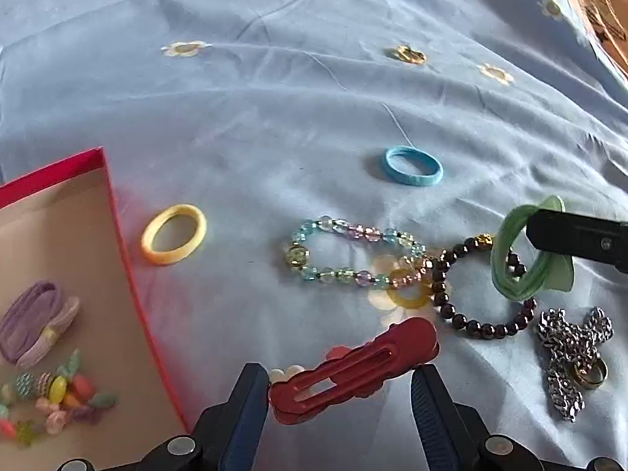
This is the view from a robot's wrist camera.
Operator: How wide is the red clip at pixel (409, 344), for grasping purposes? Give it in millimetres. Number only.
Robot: 16
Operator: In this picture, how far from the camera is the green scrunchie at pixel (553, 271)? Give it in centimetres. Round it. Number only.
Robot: 16
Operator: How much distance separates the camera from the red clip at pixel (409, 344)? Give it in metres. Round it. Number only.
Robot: 0.12
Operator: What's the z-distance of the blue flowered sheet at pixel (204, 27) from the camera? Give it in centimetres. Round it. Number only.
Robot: 31
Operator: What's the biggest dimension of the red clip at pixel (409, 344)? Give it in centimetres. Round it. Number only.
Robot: 6
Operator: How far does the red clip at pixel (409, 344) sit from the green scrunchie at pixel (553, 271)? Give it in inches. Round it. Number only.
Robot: 3
